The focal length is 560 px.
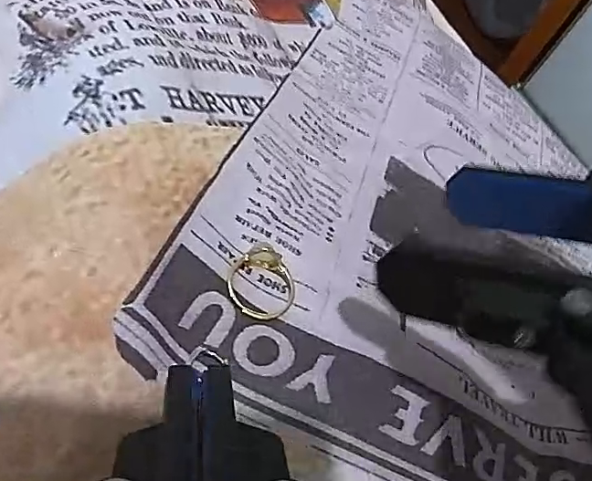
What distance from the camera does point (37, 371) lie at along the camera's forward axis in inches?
4.25

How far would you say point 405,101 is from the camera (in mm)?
267

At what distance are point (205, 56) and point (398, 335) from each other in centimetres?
12.2

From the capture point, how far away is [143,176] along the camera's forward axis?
0.492ft

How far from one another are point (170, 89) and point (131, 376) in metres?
0.10

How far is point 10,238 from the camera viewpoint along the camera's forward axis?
0.422ft

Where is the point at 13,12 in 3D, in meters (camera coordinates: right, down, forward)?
(-0.110, -0.093, 0.192)

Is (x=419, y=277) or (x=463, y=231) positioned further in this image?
(x=463, y=231)

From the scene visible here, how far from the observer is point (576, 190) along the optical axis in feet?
0.48

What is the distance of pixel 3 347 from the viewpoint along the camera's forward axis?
0.11 metres

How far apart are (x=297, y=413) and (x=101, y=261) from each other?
60mm

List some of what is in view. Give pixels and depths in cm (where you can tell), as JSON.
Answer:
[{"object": "printed bed cover", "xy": [55, 203], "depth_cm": 13.6}, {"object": "gold ring", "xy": [260, 281]}]

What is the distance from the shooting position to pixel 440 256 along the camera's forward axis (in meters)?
0.12

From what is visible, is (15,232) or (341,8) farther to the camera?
(341,8)

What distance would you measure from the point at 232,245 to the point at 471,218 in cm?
7.3

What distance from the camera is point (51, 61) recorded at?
178 millimetres

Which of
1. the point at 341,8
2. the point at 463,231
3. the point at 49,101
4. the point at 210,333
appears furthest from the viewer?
the point at 341,8

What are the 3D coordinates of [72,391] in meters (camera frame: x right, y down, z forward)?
(-0.046, 0.032, 0.109)
